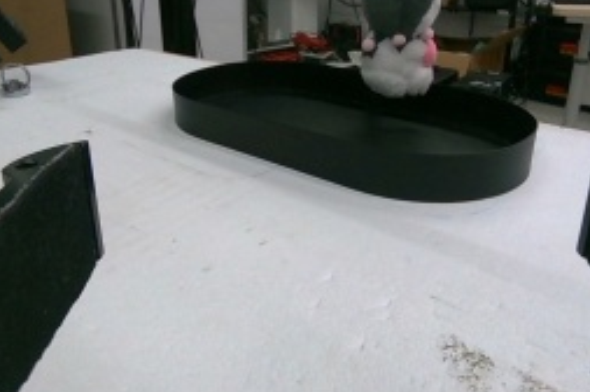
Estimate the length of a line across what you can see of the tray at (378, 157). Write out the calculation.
Physical size ~ 25.1 cm
Edges: (176, 97), (529, 162)
Size in the image = sqrt((529 - 176)**2 + (162 - 97)**2) = 359 px
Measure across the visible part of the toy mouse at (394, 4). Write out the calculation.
Physical size ~ 5.2 cm
Edges: (364, 4), (439, 4)
Size in the image = 439 - 364 = 75 px
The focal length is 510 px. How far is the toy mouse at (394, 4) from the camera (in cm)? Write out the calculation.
Depth = focal length * physical size / size in the image = 510 * 5.2 / 75 = 35.4 cm
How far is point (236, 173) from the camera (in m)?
0.328
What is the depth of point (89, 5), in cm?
223.1
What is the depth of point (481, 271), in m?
0.225
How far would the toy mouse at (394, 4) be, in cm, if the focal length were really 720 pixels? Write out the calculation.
Depth = focal length * physical size / size in the image = 720 * 5.2 / 75 = 49.9 cm
